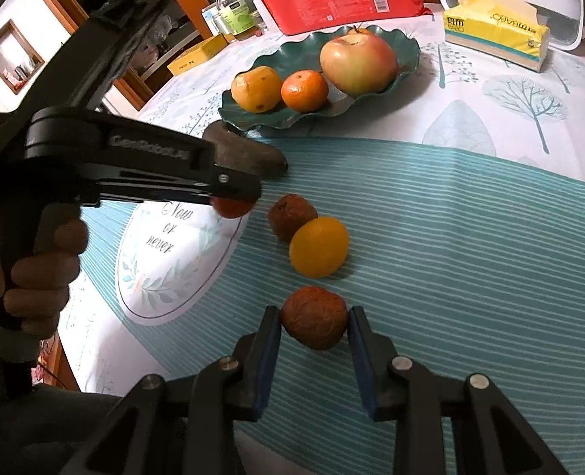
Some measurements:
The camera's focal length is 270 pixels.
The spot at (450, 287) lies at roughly 12.2 cm from the camera.
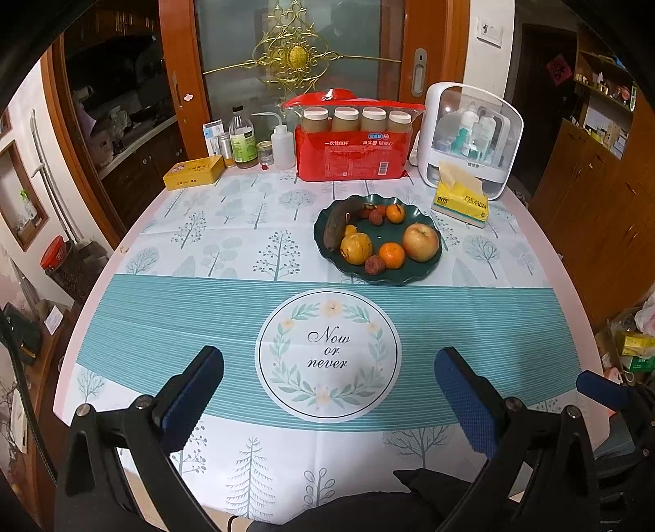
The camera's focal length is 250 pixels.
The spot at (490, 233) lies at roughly 49.9 cm from the camera.
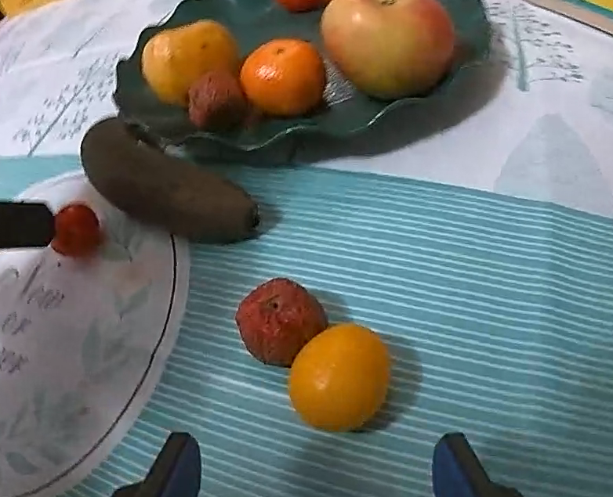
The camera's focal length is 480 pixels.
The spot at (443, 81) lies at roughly 22.8 cm from the camera.
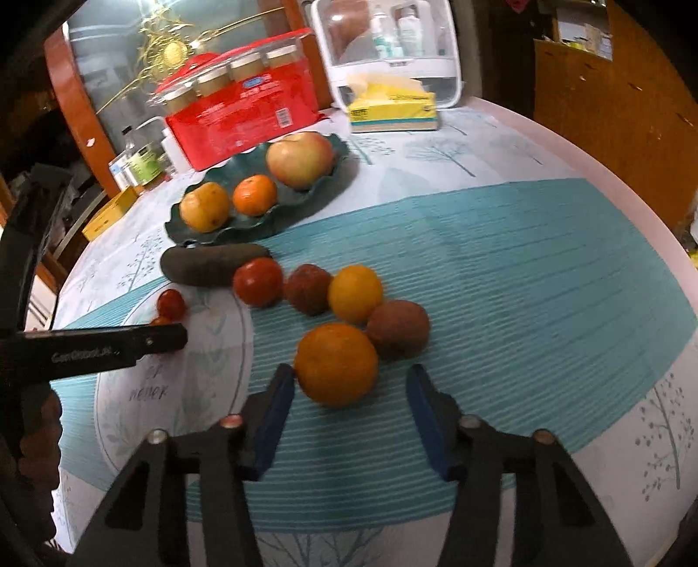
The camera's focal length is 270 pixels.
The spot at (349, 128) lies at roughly 39.2 cm from the camera.
